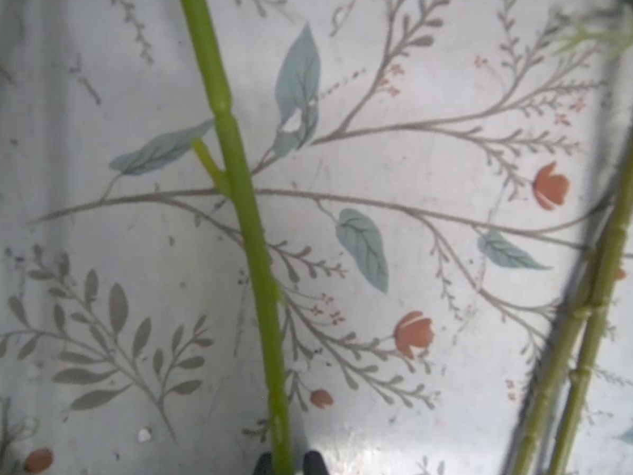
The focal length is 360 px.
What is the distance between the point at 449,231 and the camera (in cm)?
10.0

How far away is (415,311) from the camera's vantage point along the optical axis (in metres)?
0.100

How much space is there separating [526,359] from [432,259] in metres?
0.041

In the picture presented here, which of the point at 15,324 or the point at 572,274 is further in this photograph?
the point at 572,274

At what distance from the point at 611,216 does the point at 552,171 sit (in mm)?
21

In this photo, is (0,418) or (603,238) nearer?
(0,418)

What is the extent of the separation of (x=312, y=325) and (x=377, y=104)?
5.6 cm

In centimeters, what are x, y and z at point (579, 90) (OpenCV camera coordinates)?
(7.0, -3.6, 10.5)

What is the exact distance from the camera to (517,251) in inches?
4.10

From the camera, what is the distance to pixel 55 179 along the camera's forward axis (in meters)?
0.081

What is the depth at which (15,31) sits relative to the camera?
78 millimetres

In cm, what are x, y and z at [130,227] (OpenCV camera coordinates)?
(-4.6, -0.2, 8.5)

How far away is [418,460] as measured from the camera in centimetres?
10.2

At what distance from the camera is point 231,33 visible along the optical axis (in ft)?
0.287

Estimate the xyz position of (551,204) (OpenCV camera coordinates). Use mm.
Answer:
(65, -8, 105)

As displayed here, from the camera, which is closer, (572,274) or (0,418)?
(0,418)

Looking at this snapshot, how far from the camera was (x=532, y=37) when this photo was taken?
10.2 centimetres

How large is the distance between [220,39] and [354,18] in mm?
33

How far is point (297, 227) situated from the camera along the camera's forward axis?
0.092m

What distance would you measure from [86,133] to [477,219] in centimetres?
10.2

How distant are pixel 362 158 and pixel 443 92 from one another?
0.026 m
